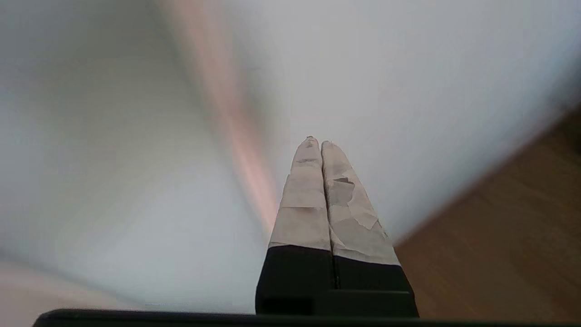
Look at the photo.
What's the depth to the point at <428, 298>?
91.8 centimeters
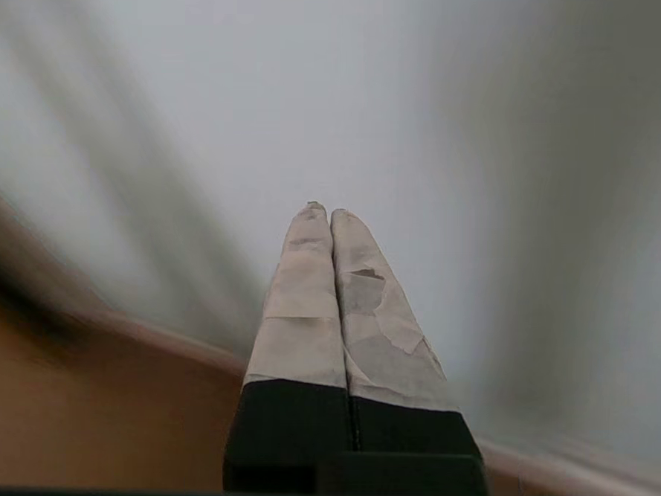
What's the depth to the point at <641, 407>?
48.2 centimeters
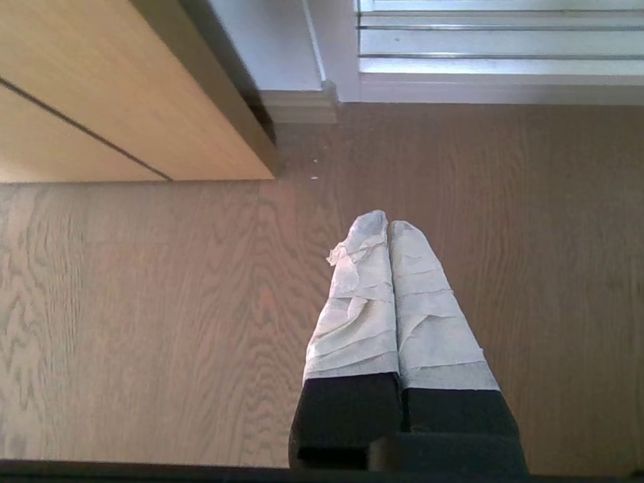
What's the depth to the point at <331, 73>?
56.3 centimeters
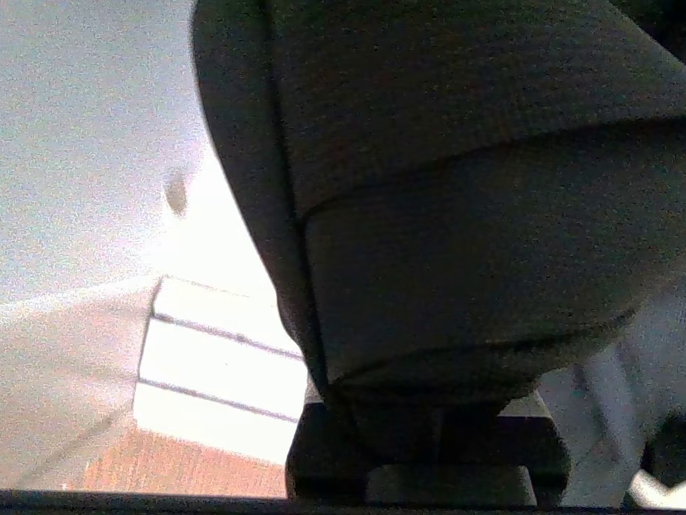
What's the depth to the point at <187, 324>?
27.7 centimeters
